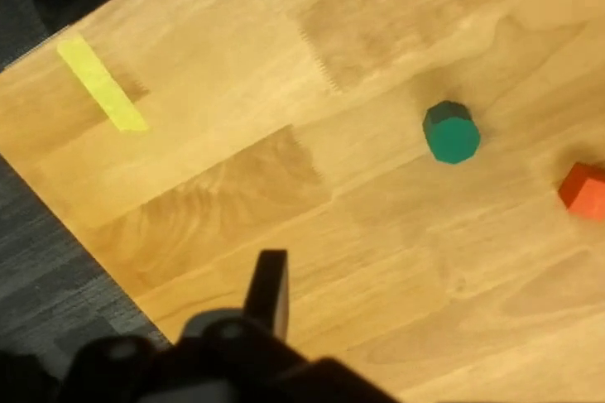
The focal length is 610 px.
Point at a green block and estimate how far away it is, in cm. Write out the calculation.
Position in the image: (453, 139)
Opposite edges: (437, 103), (464, 160)
Size in pixels = √((464 - 437)² + (160 - 103)²) = 63 px
Real size ≈ 5.0 cm
Depth = focal length · real size / size in pixels = 610 · 5.0 / 63 = 48.4 cm
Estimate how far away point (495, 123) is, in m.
0.488
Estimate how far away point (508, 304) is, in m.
0.571
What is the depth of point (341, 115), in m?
0.489
